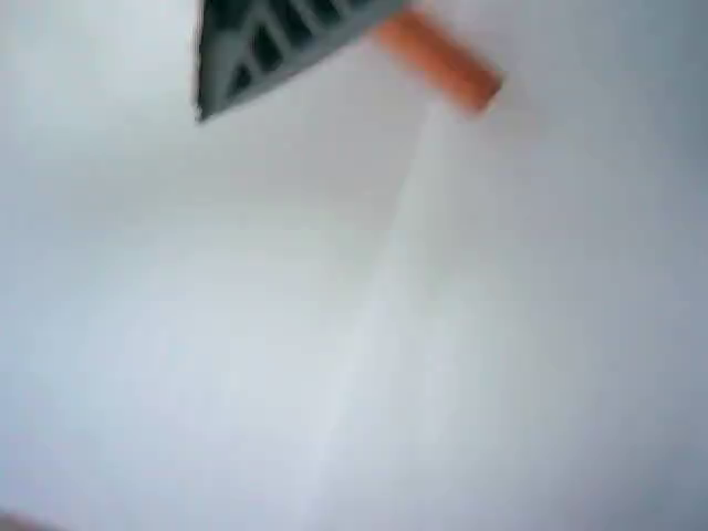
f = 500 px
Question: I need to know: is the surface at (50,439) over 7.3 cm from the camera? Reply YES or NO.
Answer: YES

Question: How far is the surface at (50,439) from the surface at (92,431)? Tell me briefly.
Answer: About 1.4 cm apart.

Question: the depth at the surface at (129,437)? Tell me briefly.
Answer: The camera is 18.5 cm from the surface at (129,437).

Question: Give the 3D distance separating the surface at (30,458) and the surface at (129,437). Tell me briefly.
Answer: Roughly 3.3 cm.

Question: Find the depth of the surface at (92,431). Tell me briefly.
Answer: The depth is 18.3 cm.

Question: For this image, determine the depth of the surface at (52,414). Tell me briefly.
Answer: I'd estimate 18.1 cm.

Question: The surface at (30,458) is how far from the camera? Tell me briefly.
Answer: About 17.5 cm.

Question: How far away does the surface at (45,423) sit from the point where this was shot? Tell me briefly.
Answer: Somewhere near 18.0 cm.

